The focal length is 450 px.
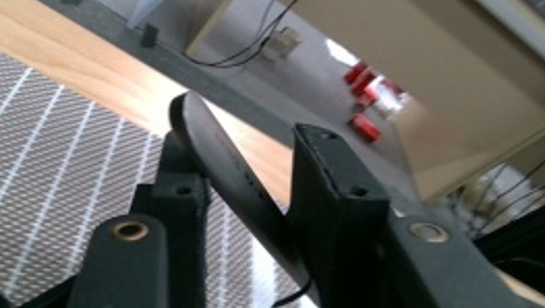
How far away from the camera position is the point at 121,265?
0.06 metres

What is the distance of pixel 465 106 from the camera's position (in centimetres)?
165.6

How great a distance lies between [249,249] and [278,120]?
144.4 cm

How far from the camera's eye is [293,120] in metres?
1.68

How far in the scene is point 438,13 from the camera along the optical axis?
4.588 ft

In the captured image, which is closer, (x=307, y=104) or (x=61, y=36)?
(x=61, y=36)

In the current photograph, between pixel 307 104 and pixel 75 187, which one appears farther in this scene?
pixel 307 104

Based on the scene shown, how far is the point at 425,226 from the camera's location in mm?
75

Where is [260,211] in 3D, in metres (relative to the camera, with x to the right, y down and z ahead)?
(-0.003, 0.012, 0.094)

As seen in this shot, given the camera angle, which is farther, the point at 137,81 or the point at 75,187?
the point at 137,81

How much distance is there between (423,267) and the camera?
0.213ft

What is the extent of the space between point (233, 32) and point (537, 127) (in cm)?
115.4

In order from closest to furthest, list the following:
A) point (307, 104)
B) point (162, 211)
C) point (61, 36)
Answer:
point (162, 211), point (61, 36), point (307, 104)

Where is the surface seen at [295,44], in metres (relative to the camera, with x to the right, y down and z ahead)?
(0.091, -0.471, 1.940)

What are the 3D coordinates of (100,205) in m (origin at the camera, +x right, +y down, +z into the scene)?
(-0.055, 0.017, 0.139)

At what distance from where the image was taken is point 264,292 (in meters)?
0.16

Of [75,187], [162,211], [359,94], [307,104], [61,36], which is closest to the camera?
[162,211]

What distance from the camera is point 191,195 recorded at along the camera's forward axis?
0.08 m

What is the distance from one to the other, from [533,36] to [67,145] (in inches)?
62.68

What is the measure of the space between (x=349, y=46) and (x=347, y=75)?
82.1 cm

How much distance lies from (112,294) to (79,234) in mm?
83

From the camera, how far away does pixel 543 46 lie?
4.829 ft

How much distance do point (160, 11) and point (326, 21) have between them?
0.58m
